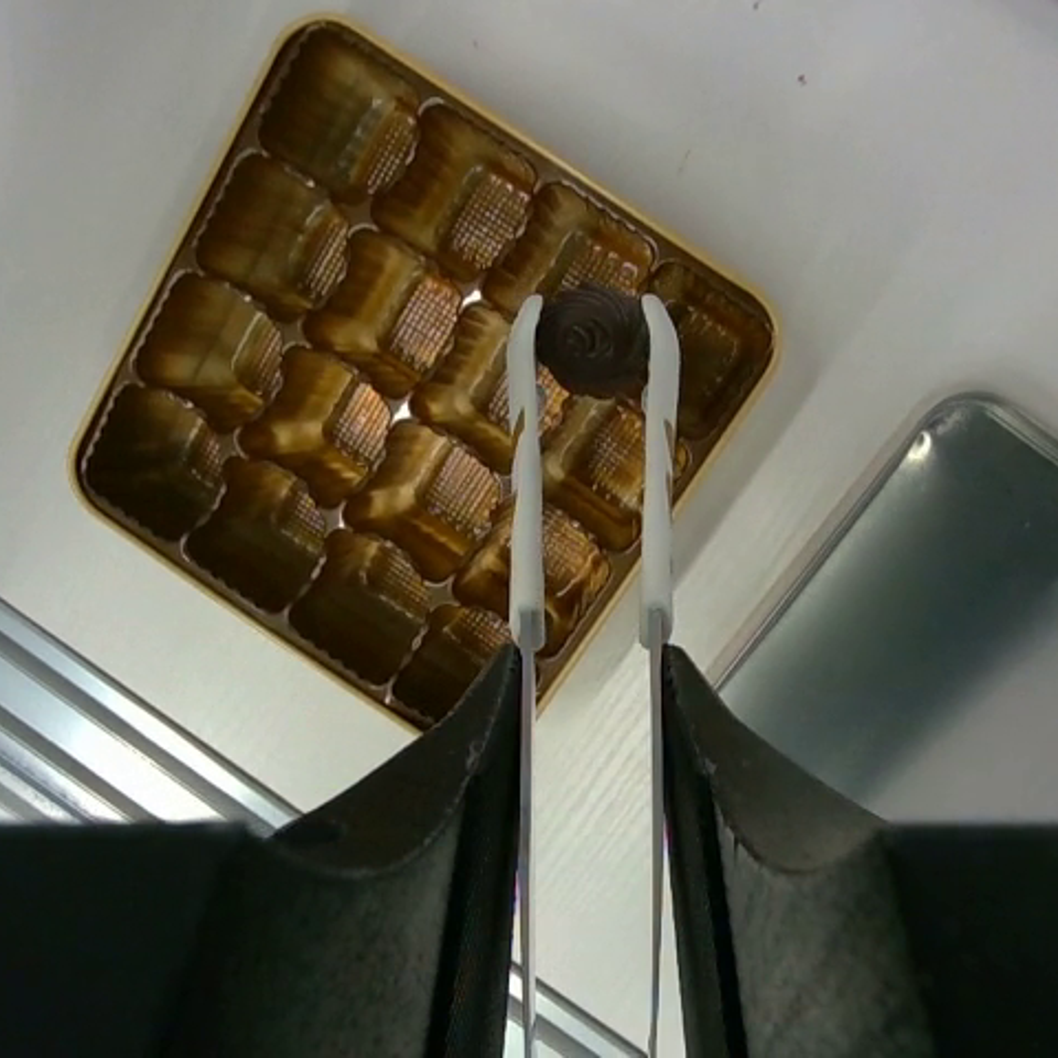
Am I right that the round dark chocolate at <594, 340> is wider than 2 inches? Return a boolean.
false
